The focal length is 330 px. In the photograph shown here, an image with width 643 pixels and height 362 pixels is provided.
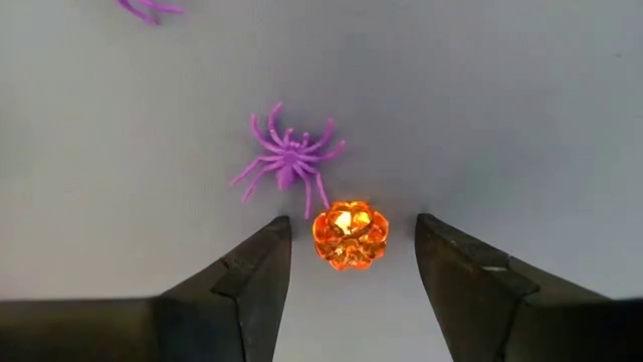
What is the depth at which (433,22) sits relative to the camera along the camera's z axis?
72mm

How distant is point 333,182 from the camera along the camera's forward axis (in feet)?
0.302

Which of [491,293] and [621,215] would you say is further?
[621,215]

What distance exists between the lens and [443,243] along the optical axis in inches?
3.34

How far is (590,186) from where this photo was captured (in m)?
0.091

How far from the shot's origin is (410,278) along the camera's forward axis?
109 millimetres

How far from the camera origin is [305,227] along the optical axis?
100 mm

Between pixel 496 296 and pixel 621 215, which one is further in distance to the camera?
pixel 621 215

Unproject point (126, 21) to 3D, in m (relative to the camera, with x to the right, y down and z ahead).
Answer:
(-0.044, -0.036, 0.073)

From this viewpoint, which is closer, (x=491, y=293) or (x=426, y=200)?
(x=491, y=293)

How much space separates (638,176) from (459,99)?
0.057m

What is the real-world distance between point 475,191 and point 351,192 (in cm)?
3.5

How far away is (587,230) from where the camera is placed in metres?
0.098

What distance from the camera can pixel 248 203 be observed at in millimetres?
96

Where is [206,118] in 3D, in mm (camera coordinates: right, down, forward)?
(-29, -16, 84)

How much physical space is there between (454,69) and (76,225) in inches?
4.66

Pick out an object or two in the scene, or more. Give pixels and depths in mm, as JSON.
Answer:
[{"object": "orange pumpkin trinket", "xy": [350, 234], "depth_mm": 95}, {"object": "purple spider", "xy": [288, 159], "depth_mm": 88}]

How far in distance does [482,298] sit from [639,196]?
0.064 m
